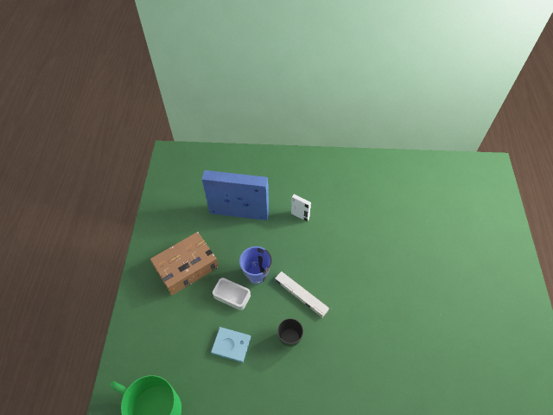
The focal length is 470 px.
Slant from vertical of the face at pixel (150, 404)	90 degrees
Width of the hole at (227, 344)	25 millimeters
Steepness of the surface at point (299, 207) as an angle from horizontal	90 degrees
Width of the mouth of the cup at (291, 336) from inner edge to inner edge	46 millimeters
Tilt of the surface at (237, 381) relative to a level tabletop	0 degrees
